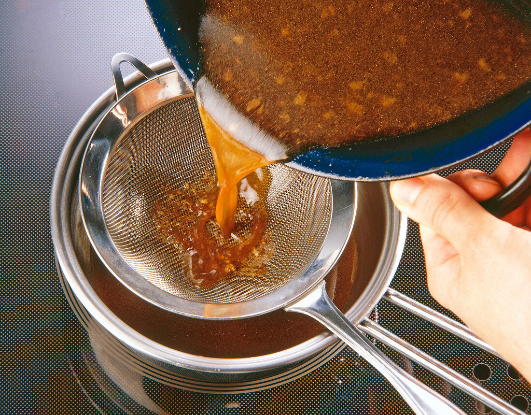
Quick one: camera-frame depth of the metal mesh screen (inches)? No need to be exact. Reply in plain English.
About 13 inches.
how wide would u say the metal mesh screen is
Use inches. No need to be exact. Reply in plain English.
Roughly 5 inches.
